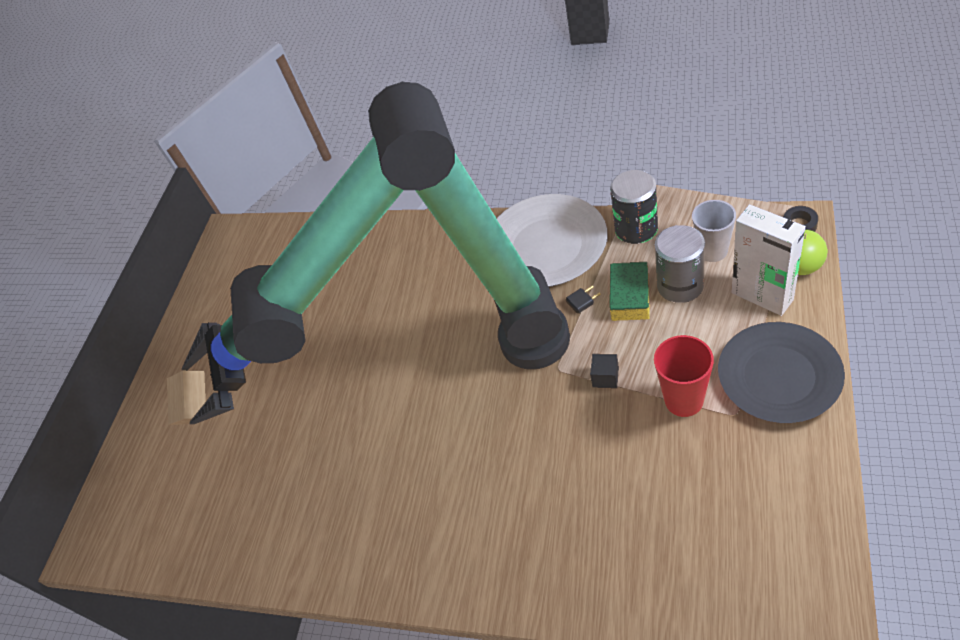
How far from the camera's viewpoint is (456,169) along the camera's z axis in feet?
3.236

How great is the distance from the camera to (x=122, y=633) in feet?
4.726

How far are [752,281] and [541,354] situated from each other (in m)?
0.338

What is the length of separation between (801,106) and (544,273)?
6.026 feet

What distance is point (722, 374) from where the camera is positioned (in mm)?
1199

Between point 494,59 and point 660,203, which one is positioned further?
point 494,59

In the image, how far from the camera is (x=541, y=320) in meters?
1.206

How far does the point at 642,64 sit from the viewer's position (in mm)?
3104

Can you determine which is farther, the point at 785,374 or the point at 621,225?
the point at 621,225

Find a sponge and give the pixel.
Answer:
(629, 291)

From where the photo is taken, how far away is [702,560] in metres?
1.065

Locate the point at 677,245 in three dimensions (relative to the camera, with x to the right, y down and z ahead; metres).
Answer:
(0.299, -0.113, 1.237)

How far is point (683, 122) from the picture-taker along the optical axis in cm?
287.3

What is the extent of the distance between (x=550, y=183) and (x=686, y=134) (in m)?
0.502

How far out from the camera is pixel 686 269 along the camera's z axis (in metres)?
1.236

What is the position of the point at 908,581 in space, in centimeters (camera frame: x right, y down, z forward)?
(96.9, 59.2, 184.9)

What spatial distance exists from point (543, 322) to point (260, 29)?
3150mm
